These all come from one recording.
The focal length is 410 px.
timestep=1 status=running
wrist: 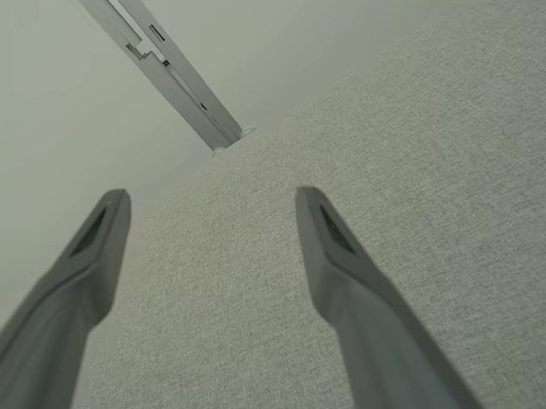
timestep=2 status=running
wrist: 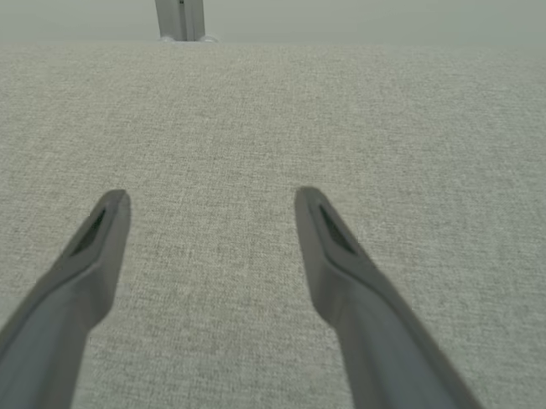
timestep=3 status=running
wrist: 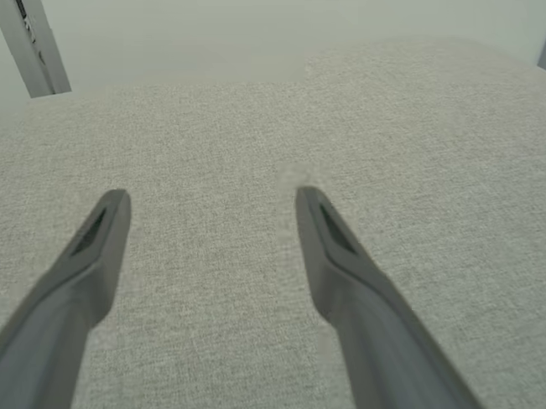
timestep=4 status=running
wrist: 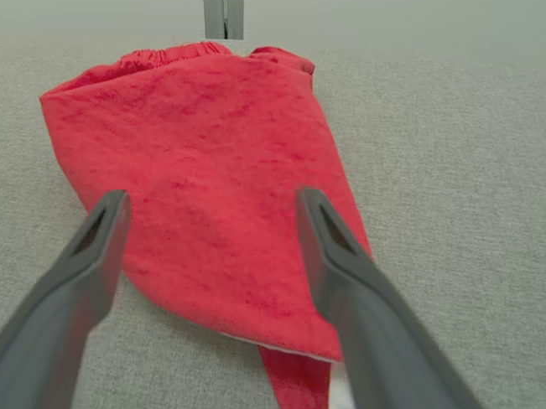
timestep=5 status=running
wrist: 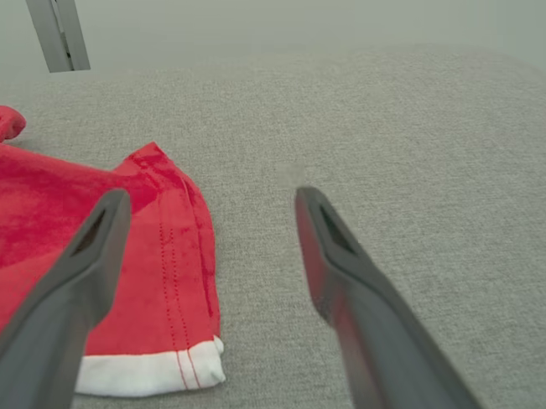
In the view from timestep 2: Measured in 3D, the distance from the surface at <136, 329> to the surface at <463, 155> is 18.9 cm.
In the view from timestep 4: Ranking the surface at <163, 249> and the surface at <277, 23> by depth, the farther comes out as the surface at <277, 23>.
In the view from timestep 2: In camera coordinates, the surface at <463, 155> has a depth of 24.0 cm.
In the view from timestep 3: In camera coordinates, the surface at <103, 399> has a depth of 17.0 cm.
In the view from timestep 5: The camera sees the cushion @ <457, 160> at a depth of 28.5 cm.
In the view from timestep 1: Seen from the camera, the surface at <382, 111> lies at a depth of 35.2 cm.
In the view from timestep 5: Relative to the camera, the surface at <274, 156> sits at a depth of 27.6 cm.
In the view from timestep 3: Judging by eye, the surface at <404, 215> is 24.6 cm from the camera.
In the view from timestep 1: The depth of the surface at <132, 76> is 70.6 cm.
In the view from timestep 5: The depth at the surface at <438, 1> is 72.7 cm.
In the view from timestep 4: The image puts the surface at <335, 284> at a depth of 8.7 cm.
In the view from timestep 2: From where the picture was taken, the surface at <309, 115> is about 26.0 cm away.
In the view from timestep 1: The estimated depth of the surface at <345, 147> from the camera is 34.5 cm.
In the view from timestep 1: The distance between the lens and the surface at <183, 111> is 76.2 cm.
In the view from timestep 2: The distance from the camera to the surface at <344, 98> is 27.6 cm.
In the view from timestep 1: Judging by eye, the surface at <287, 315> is 26.5 cm from the camera.
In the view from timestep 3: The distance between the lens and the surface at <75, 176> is 27.1 cm.
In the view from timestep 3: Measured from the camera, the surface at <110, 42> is 64.8 cm away.
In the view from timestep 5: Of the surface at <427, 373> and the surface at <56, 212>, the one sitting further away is the surface at <56, 212>.
